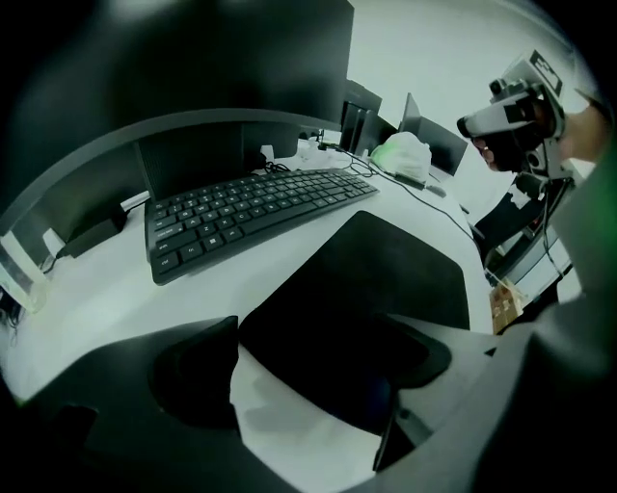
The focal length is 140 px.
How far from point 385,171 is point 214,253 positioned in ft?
2.115

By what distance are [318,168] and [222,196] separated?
312 millimetres

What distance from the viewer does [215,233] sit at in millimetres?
125

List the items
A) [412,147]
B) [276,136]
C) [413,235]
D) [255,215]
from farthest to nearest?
1. [412,147]
2. [276,136]
3. [413,235]
4. [255,215]

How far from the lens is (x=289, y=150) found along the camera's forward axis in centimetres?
40.2

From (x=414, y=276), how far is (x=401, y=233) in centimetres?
8.9

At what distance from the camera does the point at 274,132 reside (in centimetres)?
32.1

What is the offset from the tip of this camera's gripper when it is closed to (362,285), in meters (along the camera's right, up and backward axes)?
(0.042, 0.015, -0.023)

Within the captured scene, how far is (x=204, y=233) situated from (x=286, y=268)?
87 mm

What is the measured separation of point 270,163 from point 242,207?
0.254 meters

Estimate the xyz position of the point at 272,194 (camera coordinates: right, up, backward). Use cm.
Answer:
(-5.1, 7.0, -18.9)

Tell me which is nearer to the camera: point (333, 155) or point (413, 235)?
point (413, 235)

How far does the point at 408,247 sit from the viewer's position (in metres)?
0.188

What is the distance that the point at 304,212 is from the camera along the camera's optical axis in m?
0.179

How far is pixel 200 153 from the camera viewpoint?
0.176 meters

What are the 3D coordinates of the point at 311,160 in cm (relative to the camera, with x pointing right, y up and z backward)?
(0.7, 29.4, -45.2)

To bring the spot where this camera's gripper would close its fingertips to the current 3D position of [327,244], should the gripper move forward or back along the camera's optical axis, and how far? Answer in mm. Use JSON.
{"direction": "forward", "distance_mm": 60}

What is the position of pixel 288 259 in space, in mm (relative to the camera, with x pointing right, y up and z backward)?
(-22, -14, -148)

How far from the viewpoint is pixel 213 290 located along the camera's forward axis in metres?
0.111

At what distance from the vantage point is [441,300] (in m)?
0.127

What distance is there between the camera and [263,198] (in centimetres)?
17.8

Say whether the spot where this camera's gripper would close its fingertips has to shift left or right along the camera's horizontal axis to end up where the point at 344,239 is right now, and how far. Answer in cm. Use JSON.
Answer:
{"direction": "right", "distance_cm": 3.6}

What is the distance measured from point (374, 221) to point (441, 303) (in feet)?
0.493

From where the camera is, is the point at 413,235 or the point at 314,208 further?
the point at 413,235

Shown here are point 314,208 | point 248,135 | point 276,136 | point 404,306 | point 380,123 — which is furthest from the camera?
point 380,123

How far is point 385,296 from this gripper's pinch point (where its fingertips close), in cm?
6.7

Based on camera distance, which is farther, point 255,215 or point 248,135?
point 248,135
